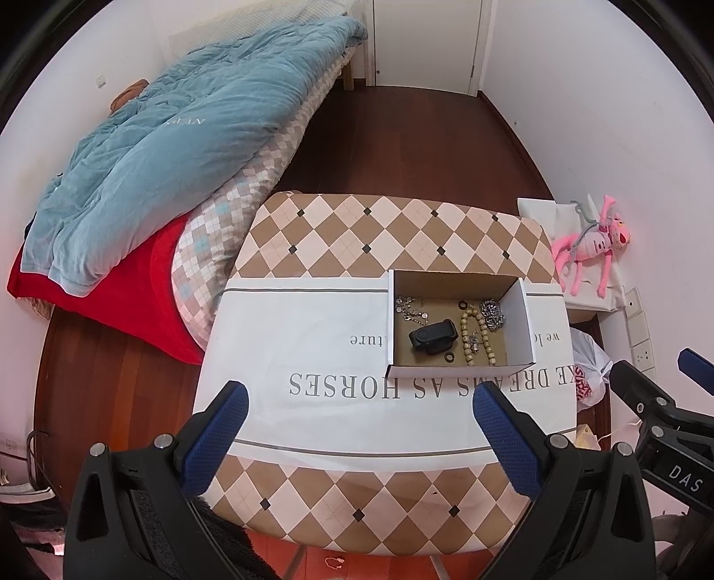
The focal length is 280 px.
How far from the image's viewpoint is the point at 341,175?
1204mm

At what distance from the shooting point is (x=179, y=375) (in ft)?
2.63

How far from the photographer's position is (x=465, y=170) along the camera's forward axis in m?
1.22

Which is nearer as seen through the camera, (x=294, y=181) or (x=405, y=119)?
(x=294, y=181)

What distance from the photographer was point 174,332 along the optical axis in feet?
1.51

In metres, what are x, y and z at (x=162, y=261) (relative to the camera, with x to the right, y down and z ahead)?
(-0.346, -0.073, 0.387)

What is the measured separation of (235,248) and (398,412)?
414 mm

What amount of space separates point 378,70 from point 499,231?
2120 millimetres

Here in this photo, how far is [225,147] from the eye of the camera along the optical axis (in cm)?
43.4

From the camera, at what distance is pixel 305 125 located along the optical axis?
0.72 m

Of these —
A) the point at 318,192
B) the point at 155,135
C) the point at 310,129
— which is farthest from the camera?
the point at 310,129

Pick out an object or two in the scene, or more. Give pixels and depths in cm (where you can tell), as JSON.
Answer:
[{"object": "silver chain", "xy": [492, 309]}, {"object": "tiny dark ring", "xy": [449, 357]}, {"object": "beaded bracelet", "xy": [478, 333]}, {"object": "blue quilt", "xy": [179, 156], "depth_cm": 37.2}, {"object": "pink plush toy", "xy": [589, 246], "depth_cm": 65.4}, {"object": "open cardboard box", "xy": [520, 317], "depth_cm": 31.8}]

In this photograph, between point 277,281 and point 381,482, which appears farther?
point 277,281

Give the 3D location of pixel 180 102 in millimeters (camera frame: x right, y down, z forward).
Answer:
(-713, -800, 691)

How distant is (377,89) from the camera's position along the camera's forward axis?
174.2 cm

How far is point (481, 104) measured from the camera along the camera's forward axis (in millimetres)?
1657

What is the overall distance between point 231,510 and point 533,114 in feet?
6.27

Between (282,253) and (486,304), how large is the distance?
33.5cm
